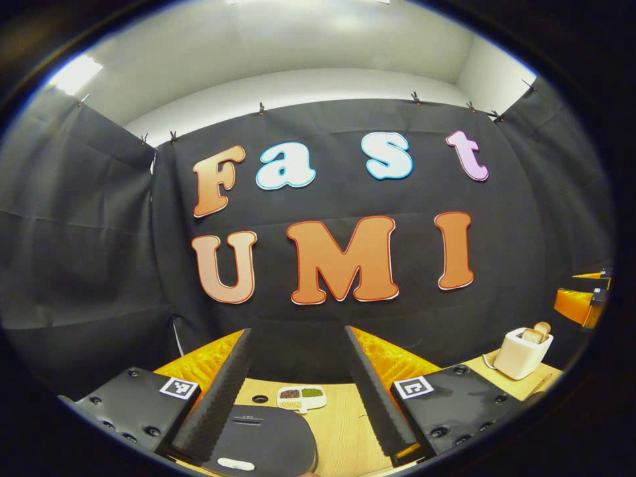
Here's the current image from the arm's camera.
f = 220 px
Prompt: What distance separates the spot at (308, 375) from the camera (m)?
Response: I'd estimate 0.640 m.

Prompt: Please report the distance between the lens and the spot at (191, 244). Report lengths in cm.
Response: Depth: 81.6 cm.

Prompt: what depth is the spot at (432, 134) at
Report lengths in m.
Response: Depth: 0.676 m.

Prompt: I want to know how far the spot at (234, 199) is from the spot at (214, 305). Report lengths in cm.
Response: About 50.7 cm.

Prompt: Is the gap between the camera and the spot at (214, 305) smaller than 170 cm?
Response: yep

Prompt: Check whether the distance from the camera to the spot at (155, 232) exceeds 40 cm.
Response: yep

